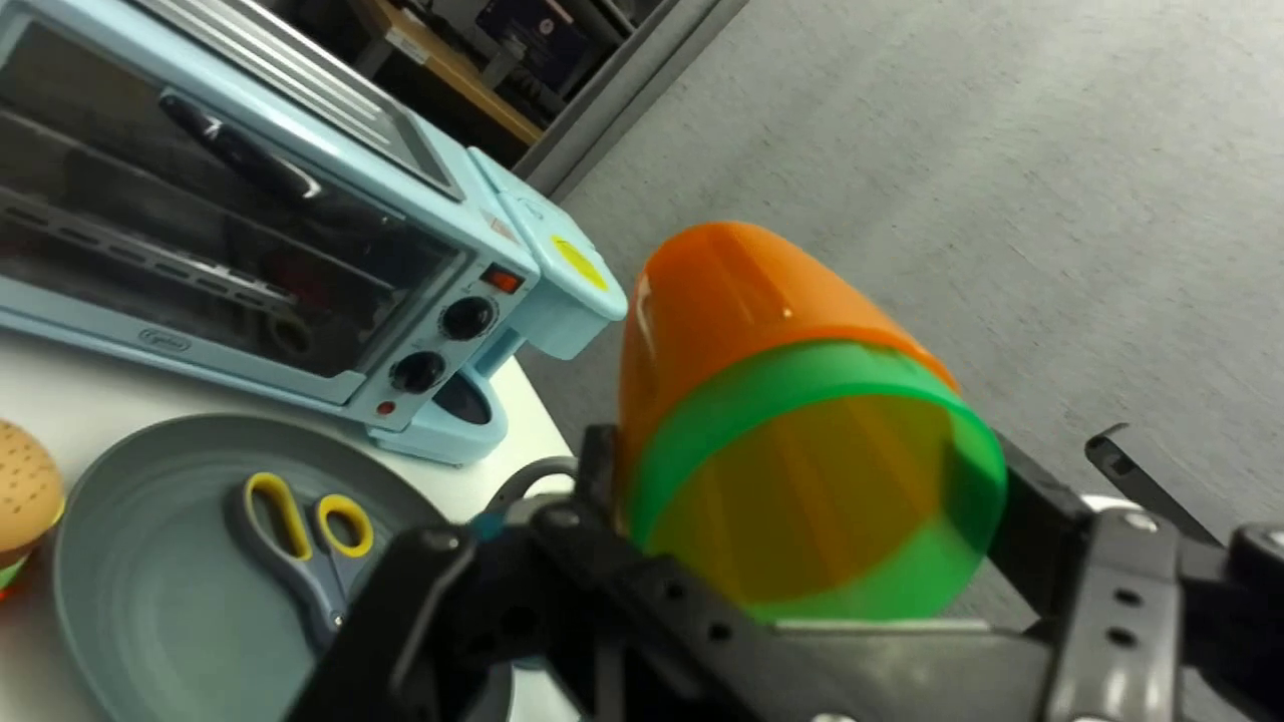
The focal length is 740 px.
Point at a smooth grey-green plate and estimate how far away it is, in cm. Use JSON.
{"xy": [185, 633], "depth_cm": 33.7}
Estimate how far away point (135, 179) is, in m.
0.39
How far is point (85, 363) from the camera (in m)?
0.42
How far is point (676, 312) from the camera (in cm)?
16.3
